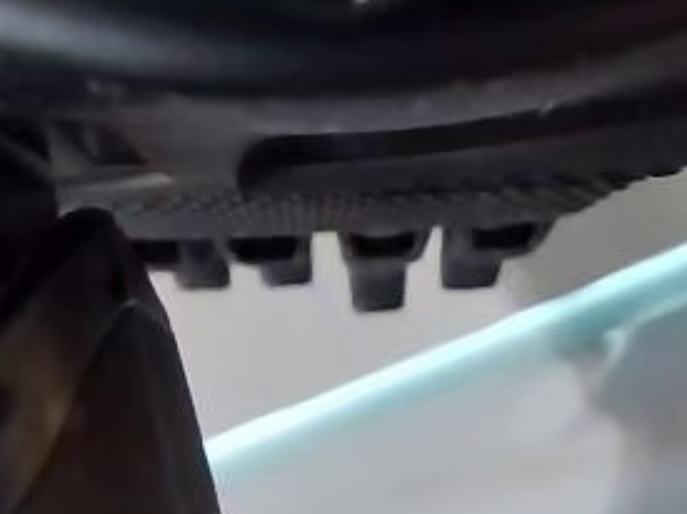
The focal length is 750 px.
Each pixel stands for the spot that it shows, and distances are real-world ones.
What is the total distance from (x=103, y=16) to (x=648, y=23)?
0.042m

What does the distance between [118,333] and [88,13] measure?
0.028m

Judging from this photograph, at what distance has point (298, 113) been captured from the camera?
6.4cm

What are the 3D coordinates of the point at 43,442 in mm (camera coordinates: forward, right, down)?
(57, -24, 15)

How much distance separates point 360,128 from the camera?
0.068 meters

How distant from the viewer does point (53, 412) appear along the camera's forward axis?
59mm

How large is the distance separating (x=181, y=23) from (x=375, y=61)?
0.015m

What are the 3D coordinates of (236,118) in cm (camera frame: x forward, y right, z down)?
(6.5, -0.9, -1.2)

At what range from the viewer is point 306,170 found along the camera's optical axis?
0.079m

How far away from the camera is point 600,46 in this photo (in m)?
0.065

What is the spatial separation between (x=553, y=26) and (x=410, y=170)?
22mm

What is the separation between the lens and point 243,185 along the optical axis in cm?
8.1

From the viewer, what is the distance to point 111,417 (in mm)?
65

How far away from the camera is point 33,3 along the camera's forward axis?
0.055 m

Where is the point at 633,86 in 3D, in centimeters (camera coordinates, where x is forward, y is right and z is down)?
(7.0, 2.4, -1.4)

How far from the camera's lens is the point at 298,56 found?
0.060 meters
